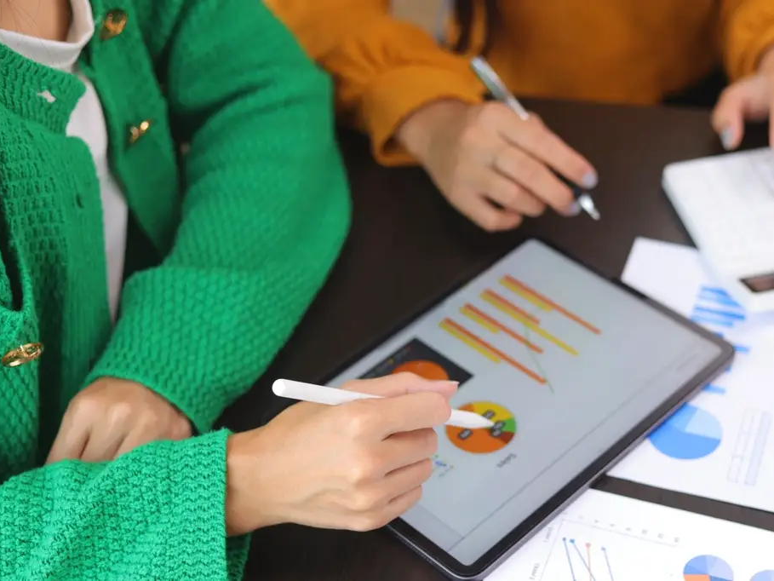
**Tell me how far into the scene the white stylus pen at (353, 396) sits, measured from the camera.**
86 centimetres

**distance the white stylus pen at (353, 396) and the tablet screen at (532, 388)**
15 centimetres

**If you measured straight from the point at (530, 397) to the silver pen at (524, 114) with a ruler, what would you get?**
26 centimetres

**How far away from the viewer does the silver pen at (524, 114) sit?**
111 centimetres

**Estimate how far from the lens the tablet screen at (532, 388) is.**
96 centimetres

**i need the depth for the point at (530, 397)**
96 centimetres

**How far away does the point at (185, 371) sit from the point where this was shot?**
94 centimetres

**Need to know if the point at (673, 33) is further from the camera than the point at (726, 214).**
yep

